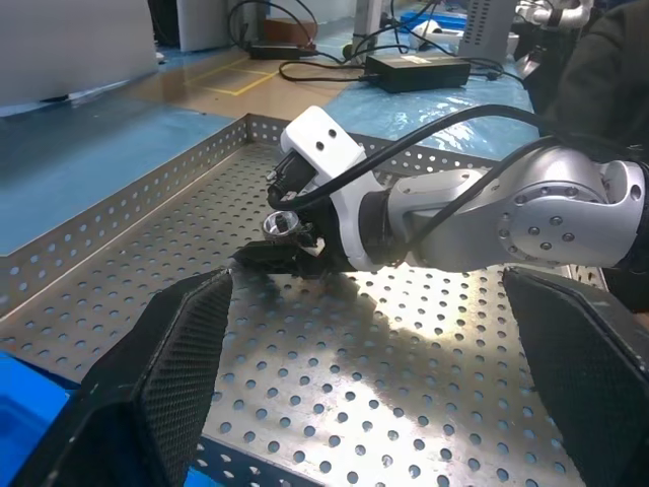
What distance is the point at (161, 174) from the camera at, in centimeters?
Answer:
39.2
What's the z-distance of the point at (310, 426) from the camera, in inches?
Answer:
8.7
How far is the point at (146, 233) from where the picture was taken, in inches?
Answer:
14.2
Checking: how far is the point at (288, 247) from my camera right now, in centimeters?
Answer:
30.5
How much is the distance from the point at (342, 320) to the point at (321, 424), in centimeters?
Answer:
8.2
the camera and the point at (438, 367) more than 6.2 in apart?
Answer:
yes
